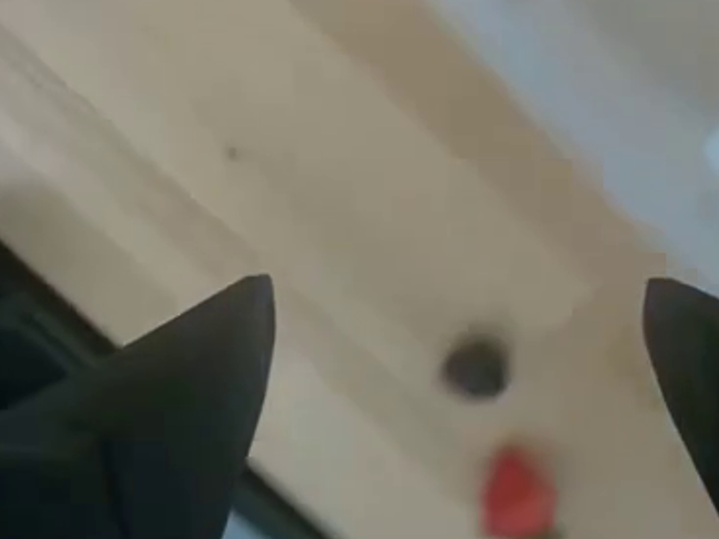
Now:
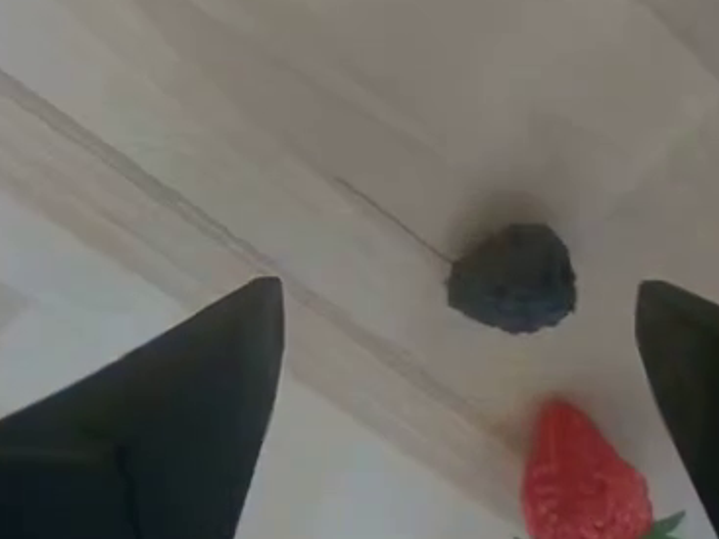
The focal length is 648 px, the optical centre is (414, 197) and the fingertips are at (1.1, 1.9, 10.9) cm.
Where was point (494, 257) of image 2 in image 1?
[468, 358]
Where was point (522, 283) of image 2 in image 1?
[479, 373]
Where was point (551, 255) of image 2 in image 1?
[498, 361]
